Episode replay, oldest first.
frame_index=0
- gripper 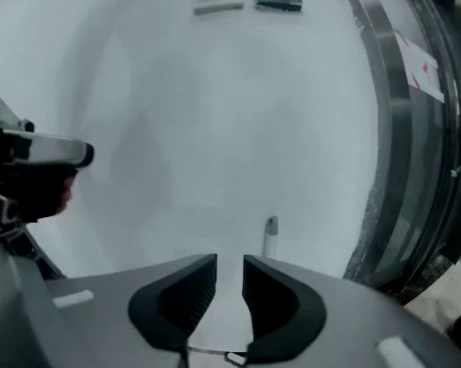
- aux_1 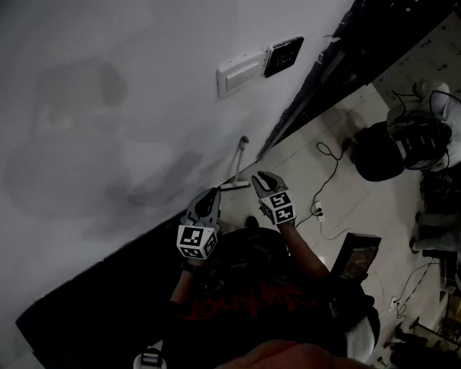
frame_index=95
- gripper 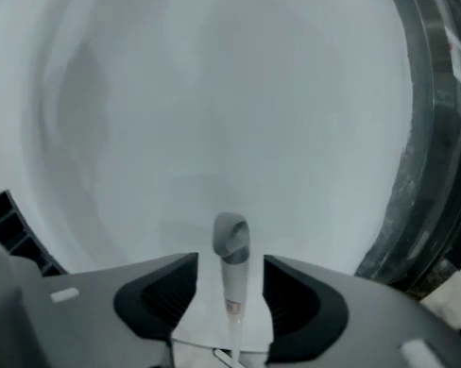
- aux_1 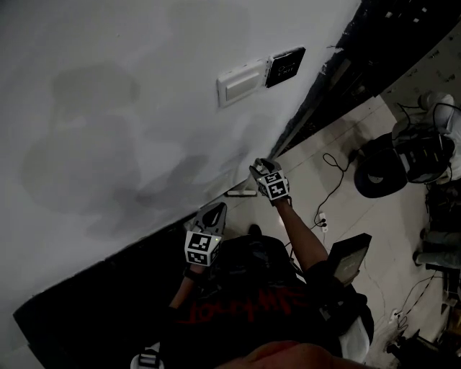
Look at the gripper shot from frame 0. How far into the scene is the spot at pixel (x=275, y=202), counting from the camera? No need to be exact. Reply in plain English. From the lens, the spot at pixel (x=275, y=202) is about 24 cm away.
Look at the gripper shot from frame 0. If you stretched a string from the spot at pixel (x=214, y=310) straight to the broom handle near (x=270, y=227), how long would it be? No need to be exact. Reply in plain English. The spot at pixel (x=214, y=310) and the broom handle near (x=270, y=227) sit about 30 cm from each other.
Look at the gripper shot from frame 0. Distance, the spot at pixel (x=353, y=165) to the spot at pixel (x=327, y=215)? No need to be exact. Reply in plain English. The spot at pixel (x=353, y=165) and the spot at pixel (x=327, y=215) sit about 10 cm from each other.
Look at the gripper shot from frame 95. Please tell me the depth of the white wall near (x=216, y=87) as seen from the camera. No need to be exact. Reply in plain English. The depth of the white wall near (x=216, y=87) is 12 cm.
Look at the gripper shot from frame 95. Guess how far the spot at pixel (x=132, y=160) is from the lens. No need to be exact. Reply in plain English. Seen from the camera, the spot at pixel (x=132, y=160) lies at a depth of 16 cm.
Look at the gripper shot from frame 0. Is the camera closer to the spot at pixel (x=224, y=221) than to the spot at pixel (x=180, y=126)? Nope
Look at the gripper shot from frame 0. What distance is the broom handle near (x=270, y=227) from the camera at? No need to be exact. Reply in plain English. The image puts the broom handle near (x=270, y=227) at a depth of 25 cm.
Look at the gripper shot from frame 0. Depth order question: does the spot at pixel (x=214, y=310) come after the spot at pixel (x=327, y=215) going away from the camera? Yep
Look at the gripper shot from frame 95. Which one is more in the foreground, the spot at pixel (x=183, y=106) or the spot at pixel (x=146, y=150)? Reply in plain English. Of the spot at pixel (x=146, y=150) and the spot at pixel (x=183, y=106), the one nearer the lens is the spot at pixel (x=183, y=106).
